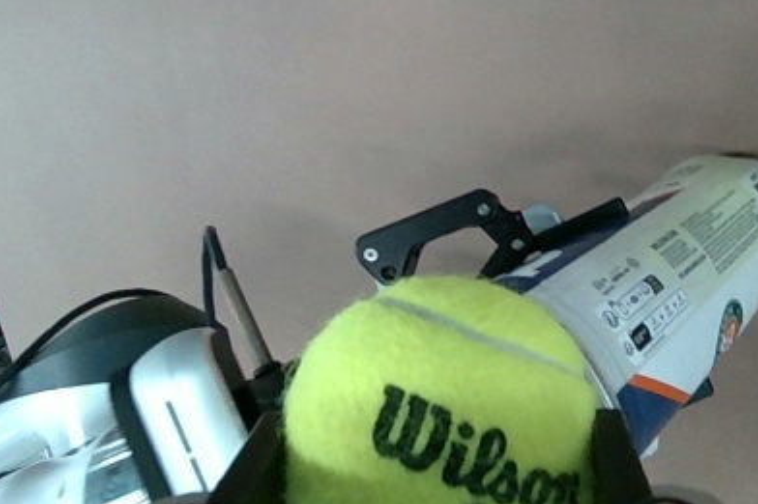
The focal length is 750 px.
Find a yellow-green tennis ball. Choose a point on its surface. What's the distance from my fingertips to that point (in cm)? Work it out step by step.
Where the fingertips would meet: at (442, 441), depth ≈ 16.4 cm
Yellow-green tennis ball: at (441, 398), depth ≈ 12.7 cm
Forward = object depth − fingertip depth = 12.7 − 16.4 = -3.7 cm
Right of the fingertips ≈ 0.2 cm
Down from the fingertips ≈ -2.1 cm
Distance = √(forward² + right² + down²) = √((-3.7)² + 0.2² + (-2.1)²) = 4.3 cm
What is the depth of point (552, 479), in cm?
12.7
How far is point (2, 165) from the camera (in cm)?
106.4
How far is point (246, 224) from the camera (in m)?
0.694
